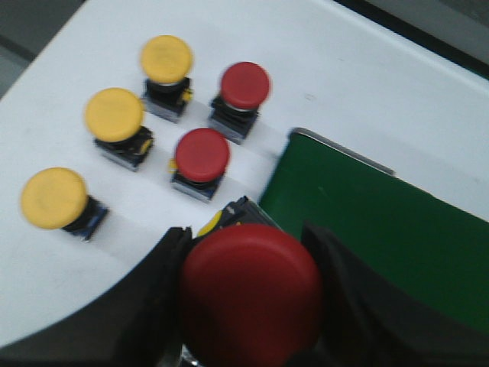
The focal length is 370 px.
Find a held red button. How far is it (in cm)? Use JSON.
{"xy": [249, 294], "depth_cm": 9.5}
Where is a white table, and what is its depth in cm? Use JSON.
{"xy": [360, 77], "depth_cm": 37.5}
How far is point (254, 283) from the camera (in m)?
0.095
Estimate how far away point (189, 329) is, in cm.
9.6
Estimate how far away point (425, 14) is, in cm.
37.3
